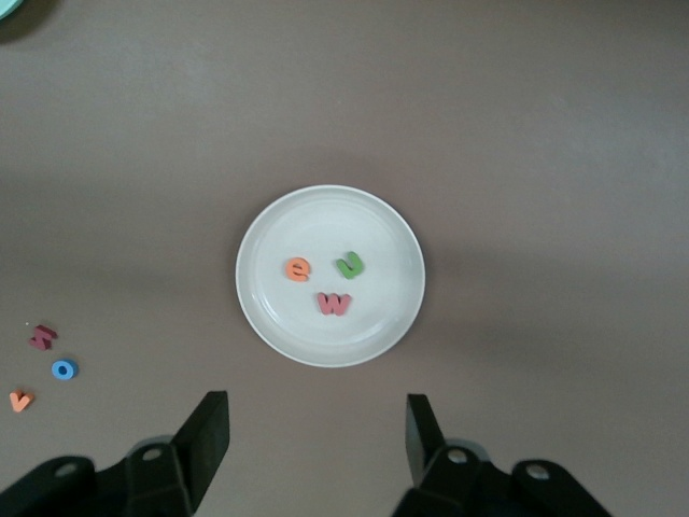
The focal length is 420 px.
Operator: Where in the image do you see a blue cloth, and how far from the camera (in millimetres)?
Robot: I don't see any blue cloth in this image.
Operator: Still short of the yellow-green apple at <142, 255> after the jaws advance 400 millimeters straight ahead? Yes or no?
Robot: I can't tell, because I don't see any yellow-green apple.
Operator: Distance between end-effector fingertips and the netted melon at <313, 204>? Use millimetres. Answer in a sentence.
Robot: No netted melon in view, so I can't say.
Operator: Up or down, and how much, to bring the fingers in line with the plate at <323, 226> in the wrist camera picture? Use millimetres. Tell me briefly.
Robot: 62 millimeters up in the wrist view.
